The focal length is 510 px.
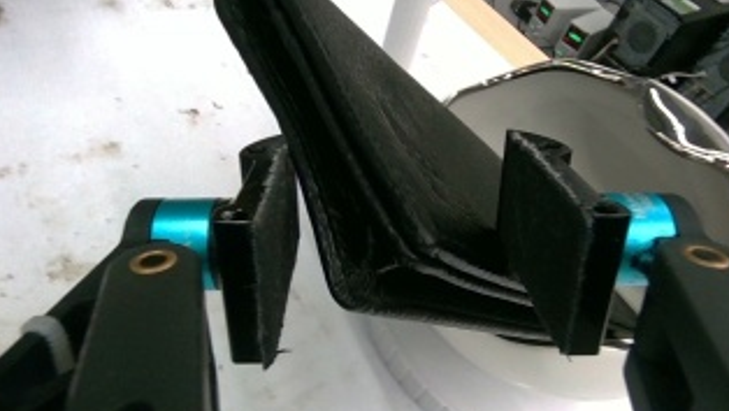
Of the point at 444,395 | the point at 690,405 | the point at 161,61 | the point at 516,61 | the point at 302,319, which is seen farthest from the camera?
the point at 516,61

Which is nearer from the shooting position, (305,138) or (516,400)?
(305,138)

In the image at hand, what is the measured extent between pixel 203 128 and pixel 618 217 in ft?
0.839

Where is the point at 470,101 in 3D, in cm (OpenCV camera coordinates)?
(4.6, -4.6, 22.1)

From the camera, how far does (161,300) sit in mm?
64

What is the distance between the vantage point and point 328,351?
0.223m

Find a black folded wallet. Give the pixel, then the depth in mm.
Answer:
[367,156], 99 mm

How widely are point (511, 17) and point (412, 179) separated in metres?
1.964

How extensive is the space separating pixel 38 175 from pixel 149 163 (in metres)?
0.052

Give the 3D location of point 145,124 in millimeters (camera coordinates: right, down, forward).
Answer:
(-125, -46, 284)

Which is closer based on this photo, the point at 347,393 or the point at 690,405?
the point at 690,405

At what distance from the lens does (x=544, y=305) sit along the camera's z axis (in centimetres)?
9.7

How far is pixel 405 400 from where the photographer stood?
21.6 centimetres

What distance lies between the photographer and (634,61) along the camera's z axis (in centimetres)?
135.5

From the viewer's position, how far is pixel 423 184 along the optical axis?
0.110 metres

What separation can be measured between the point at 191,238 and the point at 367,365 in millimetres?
158

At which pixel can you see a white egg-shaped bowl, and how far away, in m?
(621, 112), 0.212 m

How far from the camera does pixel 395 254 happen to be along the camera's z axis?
0.101 meters

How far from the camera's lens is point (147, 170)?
0.869 feet
